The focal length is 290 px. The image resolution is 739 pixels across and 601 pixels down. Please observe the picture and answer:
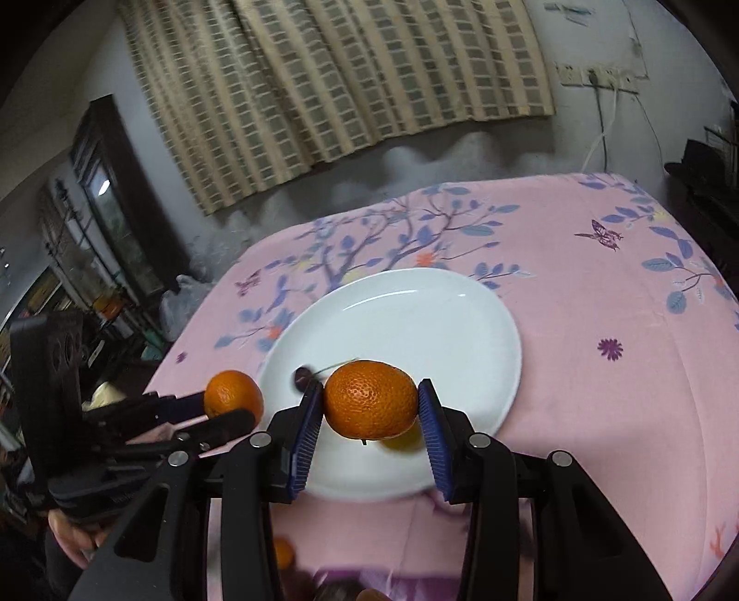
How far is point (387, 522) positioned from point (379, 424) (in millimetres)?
122

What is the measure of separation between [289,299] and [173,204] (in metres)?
1.304

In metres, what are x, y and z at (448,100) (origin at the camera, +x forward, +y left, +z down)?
(0.646, -0.229, -0.637)

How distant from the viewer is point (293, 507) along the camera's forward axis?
0.632 ft

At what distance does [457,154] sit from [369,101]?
331 millimetres

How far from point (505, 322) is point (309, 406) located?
0.184m

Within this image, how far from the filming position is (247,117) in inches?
27.46

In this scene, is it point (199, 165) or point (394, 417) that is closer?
point (394, 417)

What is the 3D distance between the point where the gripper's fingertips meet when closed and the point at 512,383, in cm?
10.9

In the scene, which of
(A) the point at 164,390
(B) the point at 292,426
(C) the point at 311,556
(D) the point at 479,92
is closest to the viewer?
(B) the point at 292,426

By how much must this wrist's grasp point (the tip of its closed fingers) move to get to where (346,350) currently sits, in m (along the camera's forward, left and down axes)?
(0.173, 0.028, 0.001)

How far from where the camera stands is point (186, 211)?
45.98 inches

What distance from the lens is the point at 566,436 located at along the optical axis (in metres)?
0.157

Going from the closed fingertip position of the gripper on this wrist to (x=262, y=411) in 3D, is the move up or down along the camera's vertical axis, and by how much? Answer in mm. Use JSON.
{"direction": "down", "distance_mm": 27}

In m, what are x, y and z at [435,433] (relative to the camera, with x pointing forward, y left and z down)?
(0.085, -0.021, 0.038)

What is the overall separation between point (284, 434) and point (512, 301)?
261 mm

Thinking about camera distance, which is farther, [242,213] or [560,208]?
[242,213]

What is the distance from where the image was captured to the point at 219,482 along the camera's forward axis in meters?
0.061

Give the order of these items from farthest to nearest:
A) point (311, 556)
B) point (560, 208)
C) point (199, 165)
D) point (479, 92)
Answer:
point (199, 165)
point (479, 92)
point (560, 208)
point (311, 556)

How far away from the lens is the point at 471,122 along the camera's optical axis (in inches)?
27.68

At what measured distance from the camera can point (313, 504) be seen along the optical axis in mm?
191

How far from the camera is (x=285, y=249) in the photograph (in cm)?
55.0

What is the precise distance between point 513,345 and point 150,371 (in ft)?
8.725

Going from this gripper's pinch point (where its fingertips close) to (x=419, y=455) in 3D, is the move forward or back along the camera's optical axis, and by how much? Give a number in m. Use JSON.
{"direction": "forward", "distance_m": 0.062}

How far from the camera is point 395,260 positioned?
38.4 centimetres

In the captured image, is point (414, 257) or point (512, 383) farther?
point (414, 257)

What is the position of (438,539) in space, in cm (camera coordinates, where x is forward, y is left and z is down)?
(14.4, -4.5, 15.1)
